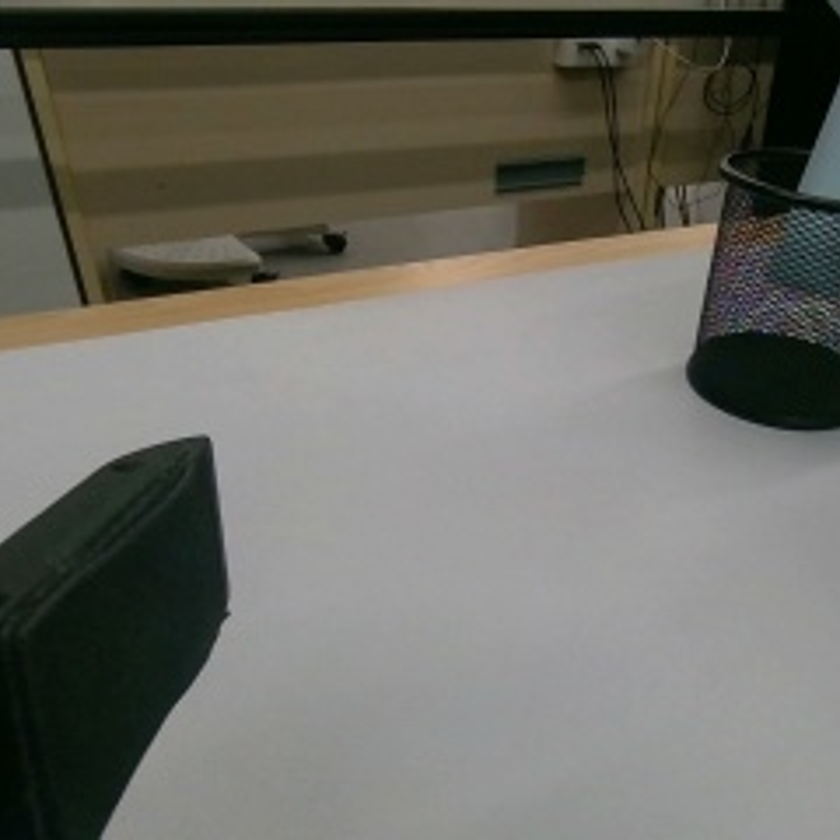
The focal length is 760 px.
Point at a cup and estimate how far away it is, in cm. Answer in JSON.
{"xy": [813, 253], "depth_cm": 28.7}
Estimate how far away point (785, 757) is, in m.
0.19
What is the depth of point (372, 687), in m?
0.20
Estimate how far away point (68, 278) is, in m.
1.28
